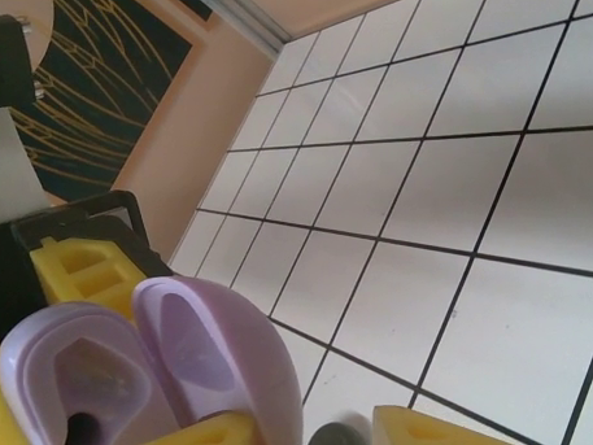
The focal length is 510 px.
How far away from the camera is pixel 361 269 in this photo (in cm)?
43.5

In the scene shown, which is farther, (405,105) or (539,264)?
(405,105)

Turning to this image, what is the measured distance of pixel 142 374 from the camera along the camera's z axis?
0.088 meters

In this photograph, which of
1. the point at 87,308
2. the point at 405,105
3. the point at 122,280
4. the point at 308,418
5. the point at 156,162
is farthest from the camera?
the point at 156,162

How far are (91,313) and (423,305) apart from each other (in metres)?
0.311

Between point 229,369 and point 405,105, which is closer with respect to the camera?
point 229,369

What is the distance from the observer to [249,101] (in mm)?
830

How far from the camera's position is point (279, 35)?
87.0 centimetres

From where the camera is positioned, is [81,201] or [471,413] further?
[471,413]

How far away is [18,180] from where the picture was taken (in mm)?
156

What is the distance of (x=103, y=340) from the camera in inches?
3.33

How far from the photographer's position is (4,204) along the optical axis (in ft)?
0.502

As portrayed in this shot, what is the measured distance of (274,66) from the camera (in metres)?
0.816

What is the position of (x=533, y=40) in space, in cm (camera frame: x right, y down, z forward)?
(19.0, -14.5, 41.1)

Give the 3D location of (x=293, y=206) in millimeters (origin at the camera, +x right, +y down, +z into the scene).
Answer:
(-3, -17, 567)

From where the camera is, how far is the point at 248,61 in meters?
0.875

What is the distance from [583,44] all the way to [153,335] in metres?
0.392

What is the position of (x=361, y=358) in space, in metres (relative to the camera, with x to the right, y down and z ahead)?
(0.049, 0.104, 0.385)

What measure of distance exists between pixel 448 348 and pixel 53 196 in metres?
0.612

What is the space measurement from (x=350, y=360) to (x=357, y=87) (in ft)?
1.073

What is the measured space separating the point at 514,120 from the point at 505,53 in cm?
7.7

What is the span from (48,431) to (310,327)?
1.238 feet

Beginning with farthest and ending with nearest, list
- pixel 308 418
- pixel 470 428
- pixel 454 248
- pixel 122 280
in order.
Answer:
1. pixel 308 418
2. pixel 454 248
3. pixel 470 428
4. pixel 122 280
